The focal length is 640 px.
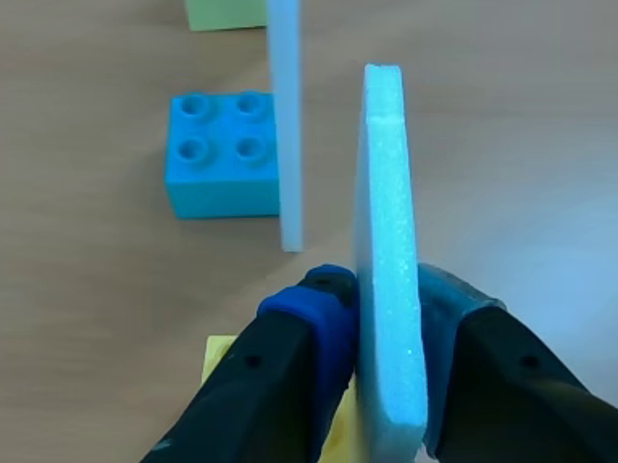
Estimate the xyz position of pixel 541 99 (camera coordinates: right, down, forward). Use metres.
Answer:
(0.083, -0.047, 0.226)

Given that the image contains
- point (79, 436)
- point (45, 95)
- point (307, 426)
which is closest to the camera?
point (307, 426)

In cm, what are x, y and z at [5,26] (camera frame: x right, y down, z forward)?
(-10.8, -7.3, 23.2)

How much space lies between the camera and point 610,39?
0.246m

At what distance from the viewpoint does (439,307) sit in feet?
0.340

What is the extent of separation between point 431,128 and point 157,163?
9.1 cm

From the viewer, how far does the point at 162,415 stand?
0.161 m

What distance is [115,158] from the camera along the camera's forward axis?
0.203 m

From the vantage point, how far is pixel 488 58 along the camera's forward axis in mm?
235

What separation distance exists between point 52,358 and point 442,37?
174mm

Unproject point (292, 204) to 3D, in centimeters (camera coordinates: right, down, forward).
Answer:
(-0.4, -0.7, 16.6)

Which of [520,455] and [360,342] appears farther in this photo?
[360,342]

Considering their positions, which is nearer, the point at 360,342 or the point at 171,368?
the point at 360,342

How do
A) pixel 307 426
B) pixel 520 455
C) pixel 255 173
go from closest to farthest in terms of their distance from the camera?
pixel 520 455 < pixel 307 426 < pixel 255 173

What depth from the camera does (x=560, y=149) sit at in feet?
0.703

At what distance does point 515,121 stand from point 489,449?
0.154 metres

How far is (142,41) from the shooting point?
23.1 centimetres

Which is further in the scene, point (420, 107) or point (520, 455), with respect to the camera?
point (420, 107)

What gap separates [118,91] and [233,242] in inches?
2.83

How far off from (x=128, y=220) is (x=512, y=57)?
0.150 metres

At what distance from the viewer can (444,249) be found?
0.625ft

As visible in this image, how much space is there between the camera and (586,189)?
206 mm

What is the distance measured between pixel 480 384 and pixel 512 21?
194 millimetres
